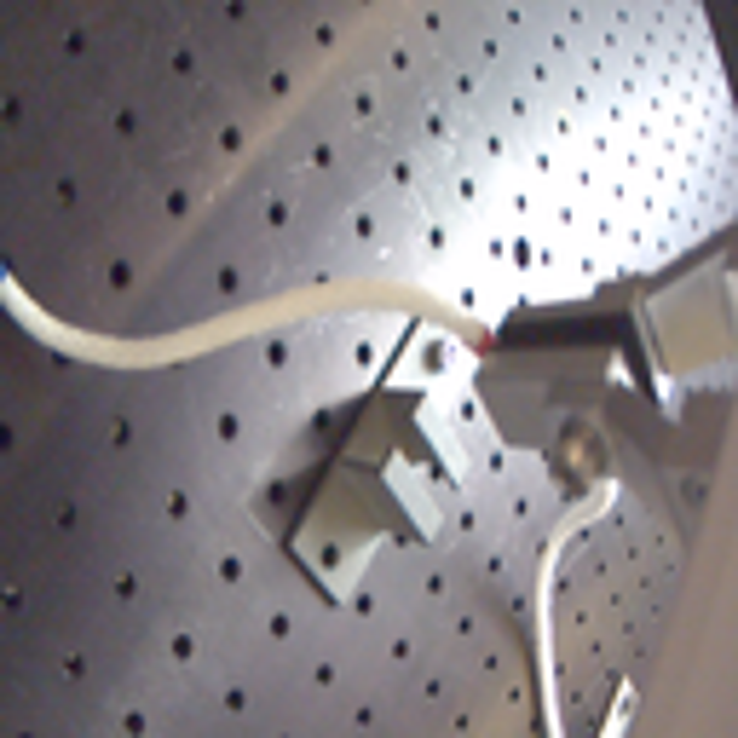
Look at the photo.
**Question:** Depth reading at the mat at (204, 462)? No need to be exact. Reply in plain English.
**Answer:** This photo doesn't show any mat.

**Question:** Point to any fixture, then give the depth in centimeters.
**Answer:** (377, 487), 19 cm

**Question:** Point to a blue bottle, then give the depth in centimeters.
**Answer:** I don't see the blue bottle anywhere in the frame.

